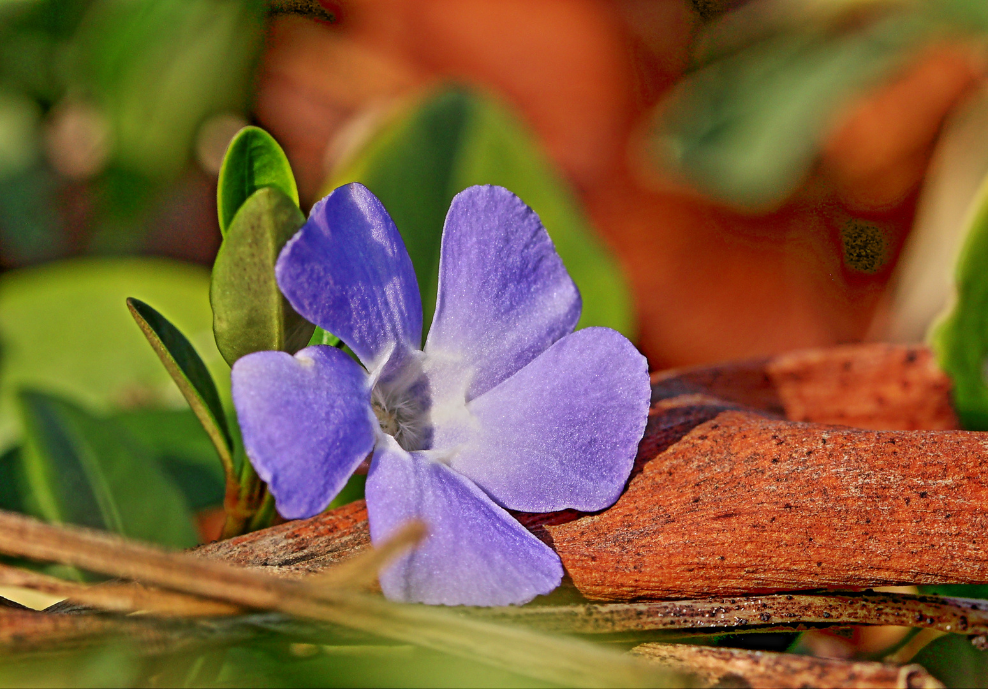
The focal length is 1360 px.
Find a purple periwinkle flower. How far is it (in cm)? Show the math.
Location: (446, 395)
Opposite edges: (303, 228), (561, 575)
Apparent span = sqrt((561 - 303)^2 + (575 - 228)^2) = 432 px
Physical span ≈ 2.9 cm
Depth = focal length * physical span / apparent span = 1360 * 2.9 / 432 = 9.1 cm
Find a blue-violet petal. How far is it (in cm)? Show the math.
Location: (496, 293)
Opposite edges: (478, 395), (510, 192)
Apparent span = sqrt((510 - 478)^2 + (395 - 192)^2) = 206 px
Physical span ≈ 1.4 cm
Depth = focal length * physical span / apparent span = 1360 * 1.4 / 206 = 9.2 cm
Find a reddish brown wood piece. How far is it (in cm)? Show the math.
Location: (755, 487)
Opposite edges: (203, 552), (980, 458)
Apparent span = sqrt((980 - 203)^2 + (552 - 458)^2) = 783 px
Physical span ≈ 5.3 cm
Depth = focal length * physical span / apparent span = 1360 * 5.3 / 783 = 9.2 cm
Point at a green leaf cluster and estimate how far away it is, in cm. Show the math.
Location: (255, 249)
Opposite edges: (255, 127), (255, 350)
Apparent span = 350 - 127 = 223 px
Physical span ≈ 1.4 cm
Depth = focal length * physical span / apparent span = 1360 * 1.4 / 223 = 8.5 cm
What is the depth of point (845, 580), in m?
0.089
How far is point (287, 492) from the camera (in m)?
0.079
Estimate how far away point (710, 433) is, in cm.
9.8
